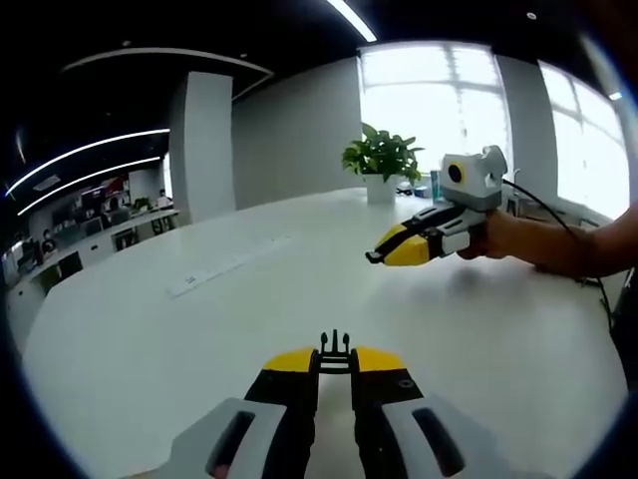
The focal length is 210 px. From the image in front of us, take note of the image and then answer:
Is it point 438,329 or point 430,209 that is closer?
point 438,329

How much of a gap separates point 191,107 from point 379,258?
278.1cm

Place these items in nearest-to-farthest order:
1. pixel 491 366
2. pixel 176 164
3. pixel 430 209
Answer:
pixel 491 366
pixel 430 209
pixel 176 164

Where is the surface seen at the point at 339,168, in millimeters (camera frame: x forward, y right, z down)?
(2449, 132, -1014)

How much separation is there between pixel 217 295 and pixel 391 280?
0.715 ft

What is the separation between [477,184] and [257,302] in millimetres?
280

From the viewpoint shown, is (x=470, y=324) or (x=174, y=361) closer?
(x=174, y=361)

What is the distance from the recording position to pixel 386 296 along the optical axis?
0.221 m

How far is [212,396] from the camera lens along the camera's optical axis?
105 millimetres

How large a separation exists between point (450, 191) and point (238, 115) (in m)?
4.015

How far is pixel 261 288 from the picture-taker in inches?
9.88

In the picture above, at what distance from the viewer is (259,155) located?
299.5cm

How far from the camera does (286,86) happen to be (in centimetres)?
237.8

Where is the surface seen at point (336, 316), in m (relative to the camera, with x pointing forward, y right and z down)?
(0.195, 0.007, 0.063)

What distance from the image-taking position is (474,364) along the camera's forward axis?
11.5cm

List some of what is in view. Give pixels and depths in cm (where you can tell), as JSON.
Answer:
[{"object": "white table", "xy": [150, 339]}, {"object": "potted plant", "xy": [382, 160], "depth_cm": 79.4}]

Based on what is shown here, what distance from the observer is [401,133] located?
202.6 cm

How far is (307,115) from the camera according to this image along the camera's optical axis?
7.871 ft
